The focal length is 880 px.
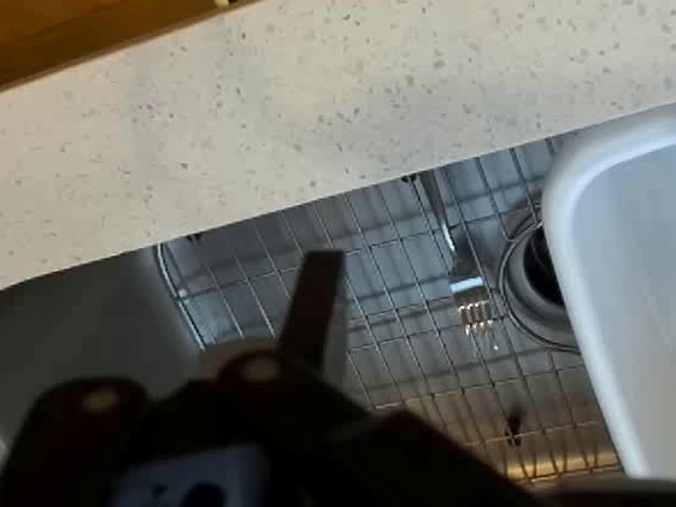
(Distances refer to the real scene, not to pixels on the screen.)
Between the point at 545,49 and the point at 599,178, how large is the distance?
0.115 m

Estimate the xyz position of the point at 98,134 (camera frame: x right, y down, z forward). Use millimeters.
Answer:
(-118, -60, 448)

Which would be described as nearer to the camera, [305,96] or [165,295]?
[305,96]

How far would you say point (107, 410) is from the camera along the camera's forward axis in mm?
110

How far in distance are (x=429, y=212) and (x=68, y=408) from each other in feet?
1.922

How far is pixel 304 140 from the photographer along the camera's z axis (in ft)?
1.371

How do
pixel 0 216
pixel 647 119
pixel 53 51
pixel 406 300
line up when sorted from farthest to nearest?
pixel 53 51, pixel 406 300, pixel 0 216, pixel 647 119

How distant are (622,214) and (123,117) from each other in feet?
1.059

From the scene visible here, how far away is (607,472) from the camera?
750 millimetres

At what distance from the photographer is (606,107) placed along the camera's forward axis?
37.0 centimetres

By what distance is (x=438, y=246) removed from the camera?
700 millimetres

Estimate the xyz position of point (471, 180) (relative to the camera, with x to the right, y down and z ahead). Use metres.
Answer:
(0.102, -0.056, 0.662)

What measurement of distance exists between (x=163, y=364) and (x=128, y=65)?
380 millimetres

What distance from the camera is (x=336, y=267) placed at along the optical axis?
15.4 cm

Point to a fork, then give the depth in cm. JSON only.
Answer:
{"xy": [470, 293], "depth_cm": 71.3}

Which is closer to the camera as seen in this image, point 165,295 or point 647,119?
point 647,119

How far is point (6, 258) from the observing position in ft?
1.646

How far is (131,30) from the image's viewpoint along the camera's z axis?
1425 millimetres
